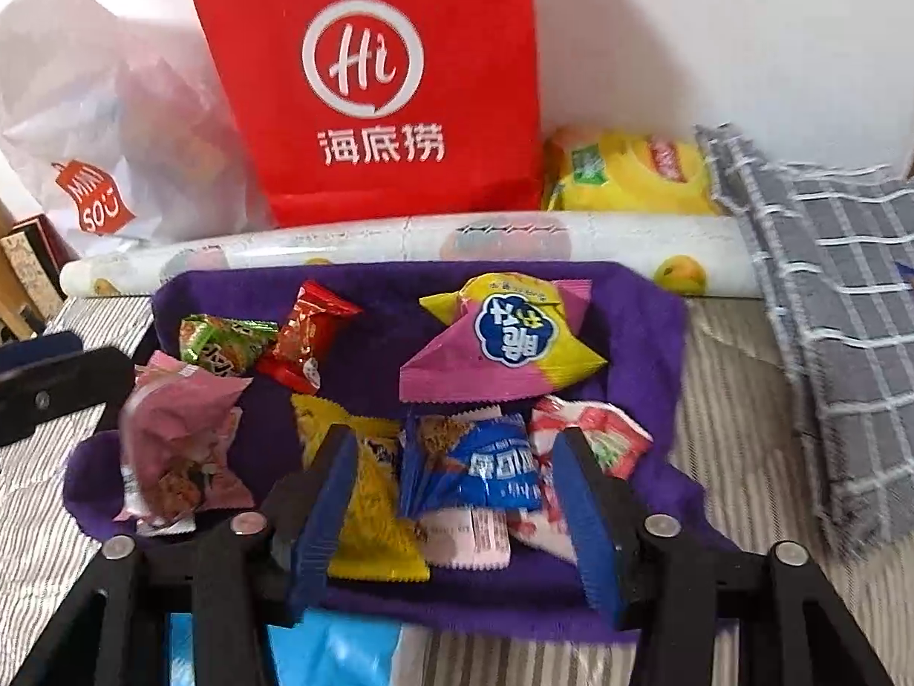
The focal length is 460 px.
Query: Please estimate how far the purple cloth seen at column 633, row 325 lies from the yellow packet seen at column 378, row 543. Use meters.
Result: 0.177
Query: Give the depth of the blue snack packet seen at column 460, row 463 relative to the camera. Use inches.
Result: 7.3
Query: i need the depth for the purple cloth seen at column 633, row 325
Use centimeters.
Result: 24.7
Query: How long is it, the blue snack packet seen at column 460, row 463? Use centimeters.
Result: 5.8
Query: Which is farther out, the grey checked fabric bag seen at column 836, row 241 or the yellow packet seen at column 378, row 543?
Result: grey checked fabric bag
